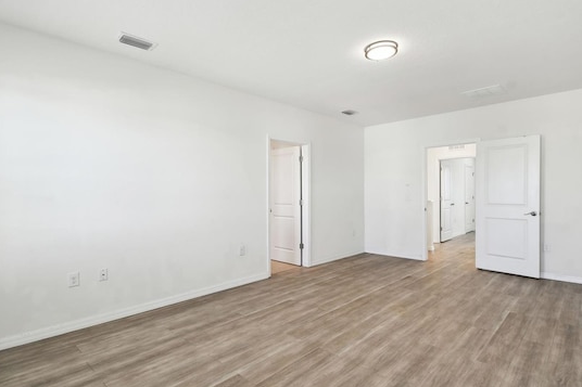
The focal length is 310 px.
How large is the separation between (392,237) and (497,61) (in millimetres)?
3682

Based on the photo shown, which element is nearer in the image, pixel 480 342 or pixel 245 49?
pixel 480 342

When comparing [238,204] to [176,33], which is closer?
[176,33]

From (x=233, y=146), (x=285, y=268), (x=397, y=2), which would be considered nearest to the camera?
(x=397, y=2)

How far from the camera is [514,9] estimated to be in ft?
7.69

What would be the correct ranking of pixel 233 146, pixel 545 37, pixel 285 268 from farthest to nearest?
1. pixel 285 268
2. pixel 233 146
3. pixel 545 37

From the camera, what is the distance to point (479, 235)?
4.92 metres

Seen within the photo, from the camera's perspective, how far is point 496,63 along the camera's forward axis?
332cm

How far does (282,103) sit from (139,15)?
2.61 metres

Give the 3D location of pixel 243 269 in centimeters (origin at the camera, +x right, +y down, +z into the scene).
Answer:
(-66, 107, 436)

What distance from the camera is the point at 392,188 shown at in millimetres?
6098

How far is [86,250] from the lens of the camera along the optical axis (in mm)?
3030

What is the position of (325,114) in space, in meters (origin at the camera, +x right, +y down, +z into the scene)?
(0.62, -1.43, 5.55)

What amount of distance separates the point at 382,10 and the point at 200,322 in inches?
127

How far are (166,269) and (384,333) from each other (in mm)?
2449

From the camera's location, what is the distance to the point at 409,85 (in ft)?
13.1

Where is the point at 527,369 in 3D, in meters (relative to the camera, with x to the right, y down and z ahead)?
(1.71, 1.27, 2.17)

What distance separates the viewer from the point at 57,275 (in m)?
2.88

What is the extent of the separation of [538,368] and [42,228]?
164 inches

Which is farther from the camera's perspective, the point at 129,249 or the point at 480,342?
the point at 129,249

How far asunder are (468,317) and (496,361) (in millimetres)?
866

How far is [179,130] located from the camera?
12.2ft

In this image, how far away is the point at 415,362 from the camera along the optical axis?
228 centimetres
